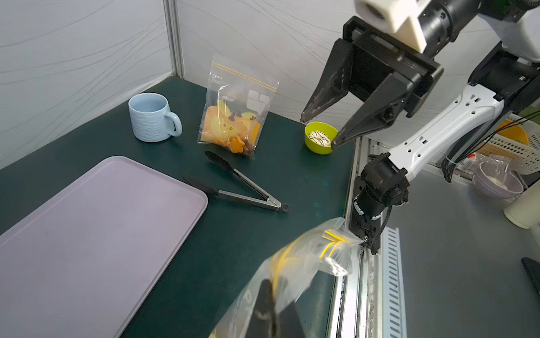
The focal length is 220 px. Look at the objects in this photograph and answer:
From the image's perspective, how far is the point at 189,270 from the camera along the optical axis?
39.9 cm

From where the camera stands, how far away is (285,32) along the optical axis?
672mm

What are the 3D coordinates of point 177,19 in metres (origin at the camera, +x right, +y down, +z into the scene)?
(-0.324, -0.491, 0.782)

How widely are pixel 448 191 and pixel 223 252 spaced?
0.66 m

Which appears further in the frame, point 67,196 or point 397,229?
point 397,229

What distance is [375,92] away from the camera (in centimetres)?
20.8

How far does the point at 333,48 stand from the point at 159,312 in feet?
1.39

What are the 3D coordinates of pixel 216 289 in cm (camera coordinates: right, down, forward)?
(-9.2, 19.3, 38.6)

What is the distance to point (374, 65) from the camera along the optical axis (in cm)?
21.4

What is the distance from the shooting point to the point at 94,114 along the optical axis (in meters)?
0.64

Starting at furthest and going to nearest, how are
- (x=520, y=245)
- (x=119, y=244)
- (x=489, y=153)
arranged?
(x=489, y=153), (x=520, y=245), (x=119, y=244)

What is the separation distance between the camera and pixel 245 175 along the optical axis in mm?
572

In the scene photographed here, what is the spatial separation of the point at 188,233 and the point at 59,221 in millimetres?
234

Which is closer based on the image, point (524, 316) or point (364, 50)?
point (364, 50)

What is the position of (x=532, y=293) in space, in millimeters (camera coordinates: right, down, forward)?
(567, 251, 474)

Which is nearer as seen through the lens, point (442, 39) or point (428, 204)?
point (442, 39)

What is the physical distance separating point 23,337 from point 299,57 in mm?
793

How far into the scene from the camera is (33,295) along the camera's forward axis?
341 millimetres

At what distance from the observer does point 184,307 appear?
362 millimetres

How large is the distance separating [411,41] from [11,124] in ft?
2.39

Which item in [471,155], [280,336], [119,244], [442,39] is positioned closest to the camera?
[280,336]

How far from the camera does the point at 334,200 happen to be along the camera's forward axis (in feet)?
1.84

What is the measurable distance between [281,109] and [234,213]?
46.5 centimetres
